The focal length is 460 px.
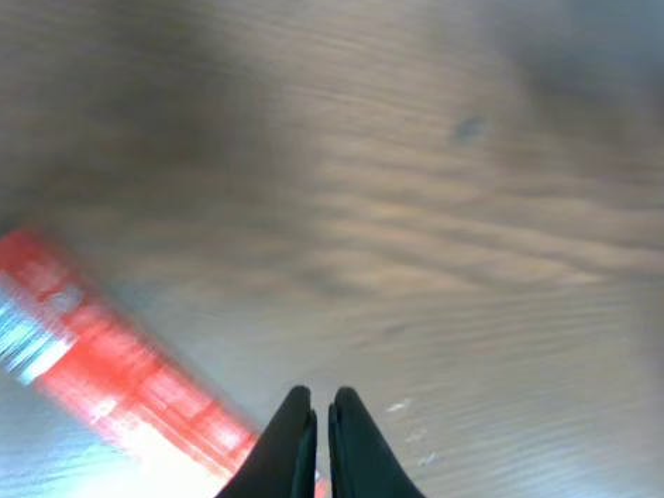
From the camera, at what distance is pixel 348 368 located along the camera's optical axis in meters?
0.21

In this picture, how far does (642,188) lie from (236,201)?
0.28 meters

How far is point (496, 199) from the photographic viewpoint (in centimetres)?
25.4

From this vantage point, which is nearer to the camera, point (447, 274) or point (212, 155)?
point (212, 155)

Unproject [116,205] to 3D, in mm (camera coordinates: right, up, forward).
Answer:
(-80, 16, 166)

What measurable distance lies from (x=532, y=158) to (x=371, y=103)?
110mm

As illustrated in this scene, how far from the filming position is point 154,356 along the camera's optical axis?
0.17 m

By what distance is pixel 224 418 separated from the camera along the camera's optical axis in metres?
0.18

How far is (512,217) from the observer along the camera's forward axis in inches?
10.17

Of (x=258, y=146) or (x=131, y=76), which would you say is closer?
(x=131, y=76)

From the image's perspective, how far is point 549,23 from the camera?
28.3cm

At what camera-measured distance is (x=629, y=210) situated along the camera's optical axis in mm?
309

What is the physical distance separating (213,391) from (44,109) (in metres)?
0.12

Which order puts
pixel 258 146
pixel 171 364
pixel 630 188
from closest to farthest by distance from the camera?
pixel 171 364 < pixel 258 146 < pixel 630 188

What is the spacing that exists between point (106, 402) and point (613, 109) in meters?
0.34

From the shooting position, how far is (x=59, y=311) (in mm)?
150

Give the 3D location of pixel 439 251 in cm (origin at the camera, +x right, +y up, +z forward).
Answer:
(5.4, -0.1, 23.3)

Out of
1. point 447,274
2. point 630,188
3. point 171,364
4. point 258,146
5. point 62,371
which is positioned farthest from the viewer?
point 630,188

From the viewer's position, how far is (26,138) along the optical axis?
154mm

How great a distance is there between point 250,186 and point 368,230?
0.06m

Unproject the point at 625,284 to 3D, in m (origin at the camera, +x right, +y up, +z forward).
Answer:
(0.190, -0.023, 0.302)

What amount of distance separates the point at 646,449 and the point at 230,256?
0.30 meters

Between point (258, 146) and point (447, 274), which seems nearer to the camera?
point (258, 146)
